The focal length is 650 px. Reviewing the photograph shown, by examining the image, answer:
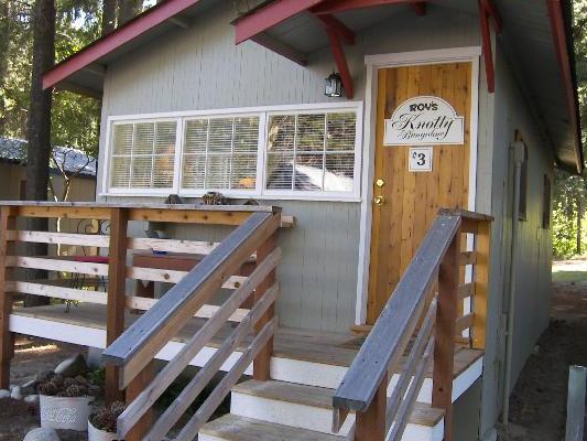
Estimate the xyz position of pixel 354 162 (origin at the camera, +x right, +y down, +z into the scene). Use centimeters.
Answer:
(51, -48, 539)

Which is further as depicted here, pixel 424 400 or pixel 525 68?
pixel 525 68

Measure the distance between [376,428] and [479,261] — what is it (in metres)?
2.35

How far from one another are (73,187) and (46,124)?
242 inches

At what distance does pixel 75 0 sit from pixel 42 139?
342 centimetres

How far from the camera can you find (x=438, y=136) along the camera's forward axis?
16.7ft

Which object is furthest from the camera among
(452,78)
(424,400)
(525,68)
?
(525,68)

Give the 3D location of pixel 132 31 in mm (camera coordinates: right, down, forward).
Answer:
(-1490, -1751, 6012)

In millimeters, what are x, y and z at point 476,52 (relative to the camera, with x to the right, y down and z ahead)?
(1394, -1280, 4898)

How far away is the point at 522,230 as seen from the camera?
7.08 meters

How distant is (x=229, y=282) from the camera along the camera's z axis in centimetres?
515

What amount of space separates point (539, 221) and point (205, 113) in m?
5.56

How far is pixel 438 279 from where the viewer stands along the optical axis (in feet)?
11.9

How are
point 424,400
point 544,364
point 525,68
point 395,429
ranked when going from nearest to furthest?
point 395,429 → point 424,400 → point 525,68 → point 544,364

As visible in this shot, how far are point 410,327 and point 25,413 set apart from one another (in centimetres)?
388

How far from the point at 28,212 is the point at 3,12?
628cm

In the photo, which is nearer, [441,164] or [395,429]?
[395,429]

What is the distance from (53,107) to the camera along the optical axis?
12987mm

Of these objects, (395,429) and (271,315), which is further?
(271,315)

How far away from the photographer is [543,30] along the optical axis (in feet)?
15.8

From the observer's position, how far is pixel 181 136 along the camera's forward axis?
633 centimetres

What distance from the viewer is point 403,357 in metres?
4.32

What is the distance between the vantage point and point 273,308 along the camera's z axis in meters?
4.35
